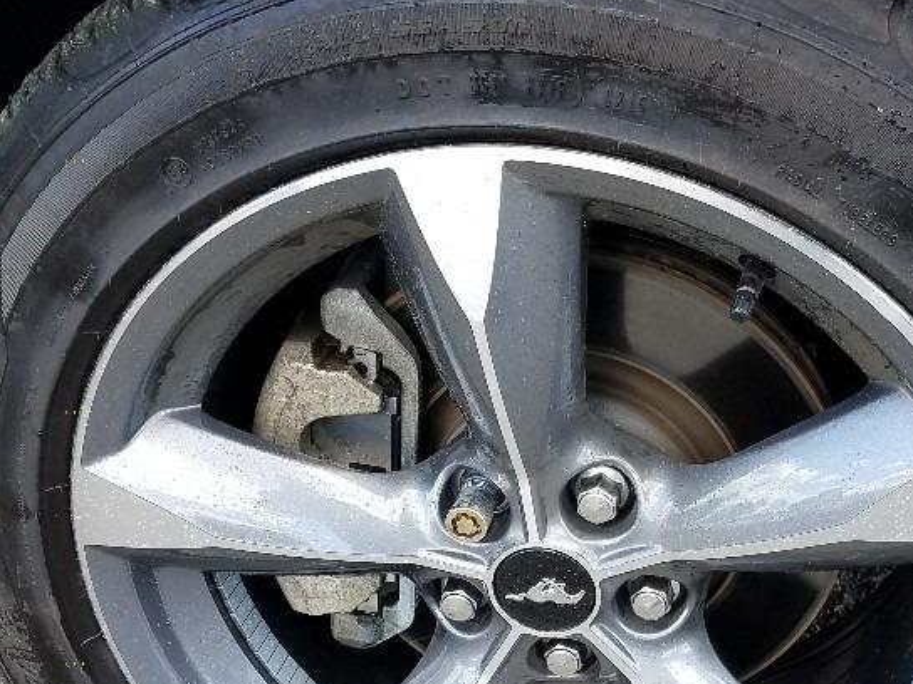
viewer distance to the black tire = 98 centimetres
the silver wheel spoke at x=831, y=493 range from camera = 107 centimetres
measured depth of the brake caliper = 123 centimetres
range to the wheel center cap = 114 centimetres
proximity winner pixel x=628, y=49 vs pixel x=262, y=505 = Pixel x=628, y=49
